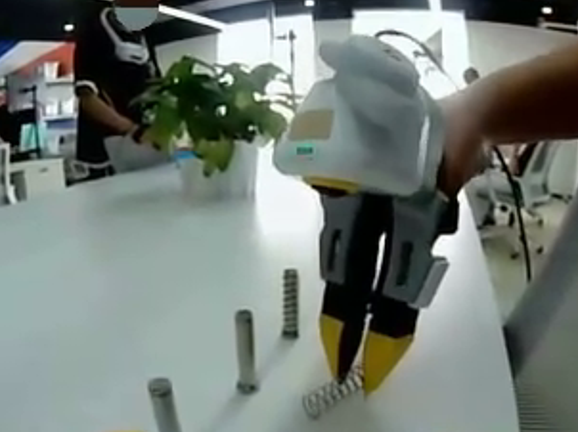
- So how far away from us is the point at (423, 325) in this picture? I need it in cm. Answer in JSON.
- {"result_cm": 34.1}
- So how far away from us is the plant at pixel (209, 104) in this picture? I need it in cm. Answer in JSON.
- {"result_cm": 81.1}
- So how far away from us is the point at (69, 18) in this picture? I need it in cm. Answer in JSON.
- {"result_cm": 427.2}
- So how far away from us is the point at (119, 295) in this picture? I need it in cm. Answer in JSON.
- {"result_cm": 41.4}
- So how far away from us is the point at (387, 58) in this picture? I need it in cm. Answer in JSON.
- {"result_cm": 17.6}
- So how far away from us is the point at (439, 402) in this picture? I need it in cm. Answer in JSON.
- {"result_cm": 23.7}
